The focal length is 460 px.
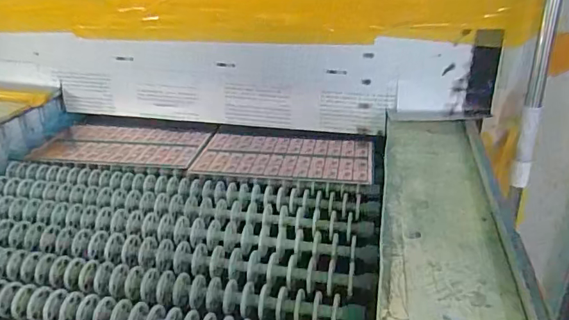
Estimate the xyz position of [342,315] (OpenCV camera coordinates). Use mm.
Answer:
(64, 171, 505)

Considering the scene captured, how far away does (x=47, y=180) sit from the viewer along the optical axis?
76.5 cm

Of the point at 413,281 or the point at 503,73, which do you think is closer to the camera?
the point at 413,281

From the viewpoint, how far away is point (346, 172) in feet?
2.518

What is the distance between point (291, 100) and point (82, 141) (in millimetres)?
423

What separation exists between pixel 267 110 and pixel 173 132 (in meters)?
0.198

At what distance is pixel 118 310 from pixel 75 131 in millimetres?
566

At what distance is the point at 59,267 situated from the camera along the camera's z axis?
1.892ft

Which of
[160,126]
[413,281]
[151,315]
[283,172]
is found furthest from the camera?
[160,126]

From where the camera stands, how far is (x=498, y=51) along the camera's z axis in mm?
790

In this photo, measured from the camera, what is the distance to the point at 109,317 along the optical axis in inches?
19.72

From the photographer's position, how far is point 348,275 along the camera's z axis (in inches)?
21.91

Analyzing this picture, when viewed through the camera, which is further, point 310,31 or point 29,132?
point 29,132

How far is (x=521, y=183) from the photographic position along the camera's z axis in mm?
791

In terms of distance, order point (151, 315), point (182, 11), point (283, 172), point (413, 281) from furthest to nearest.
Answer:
point (182, 11) → point (283, 172) → point (151, 315) → point (413, 281)

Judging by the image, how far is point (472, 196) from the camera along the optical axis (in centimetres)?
59.1

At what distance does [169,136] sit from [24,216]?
315 mm

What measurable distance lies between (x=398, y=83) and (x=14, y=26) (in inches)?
31.06

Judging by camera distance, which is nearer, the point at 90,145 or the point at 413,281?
the point at 413,281

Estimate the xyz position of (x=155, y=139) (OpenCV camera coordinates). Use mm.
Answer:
(-254, -41, 906)

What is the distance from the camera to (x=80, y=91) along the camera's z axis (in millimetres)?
979

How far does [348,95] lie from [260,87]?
171 millimetres

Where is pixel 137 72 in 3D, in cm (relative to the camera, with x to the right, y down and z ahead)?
(-30.0, -17.9, 93.9)
